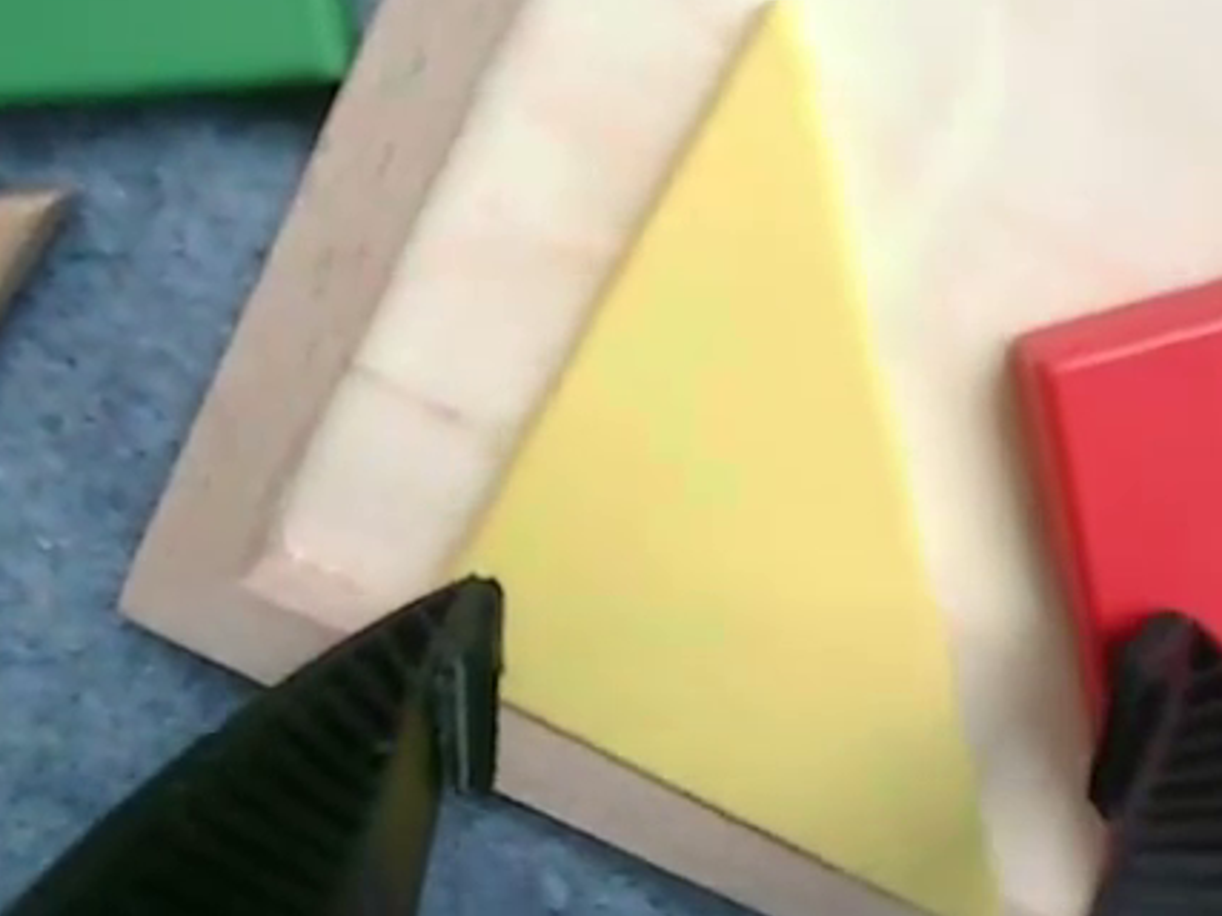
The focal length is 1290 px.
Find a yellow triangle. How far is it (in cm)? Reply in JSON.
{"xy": [734, 513], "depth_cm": 12.2}
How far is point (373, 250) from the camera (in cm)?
10.9
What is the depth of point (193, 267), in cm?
12.0
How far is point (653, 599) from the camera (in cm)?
12.5
